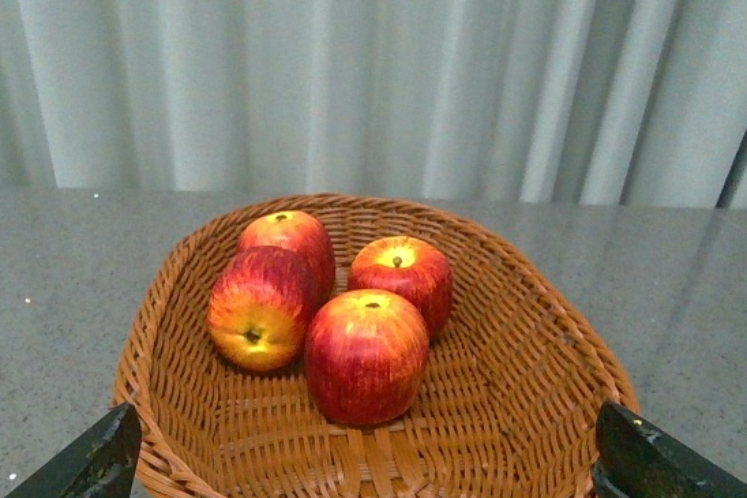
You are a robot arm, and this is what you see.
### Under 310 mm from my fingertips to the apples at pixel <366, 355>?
Yep

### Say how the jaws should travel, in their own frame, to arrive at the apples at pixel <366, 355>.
Right 19 mm / down 92 mm / forward 143 mm

